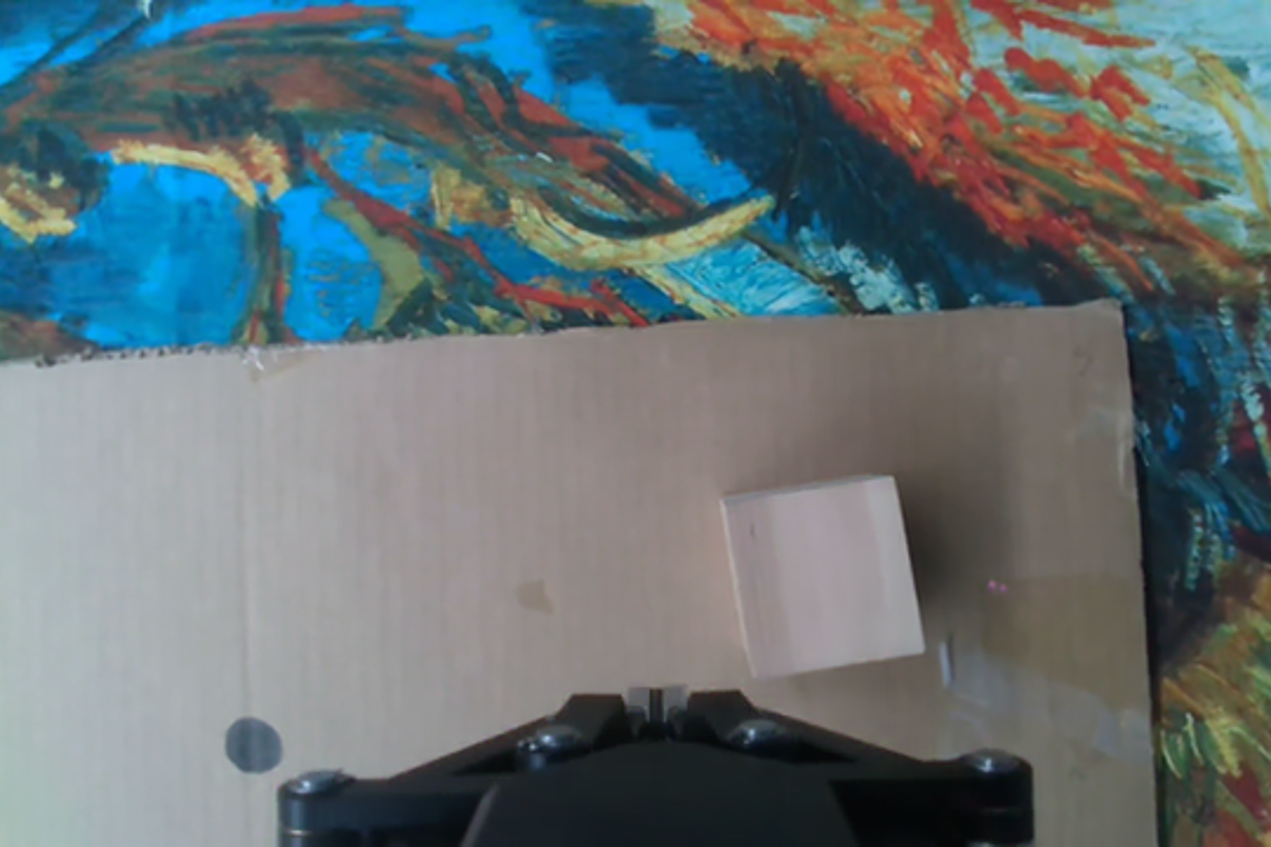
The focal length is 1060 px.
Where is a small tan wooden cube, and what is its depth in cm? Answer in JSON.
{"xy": [822, 575], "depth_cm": 36.0}
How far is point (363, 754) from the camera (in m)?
0.416
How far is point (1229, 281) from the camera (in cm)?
42.7
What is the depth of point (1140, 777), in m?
0.417
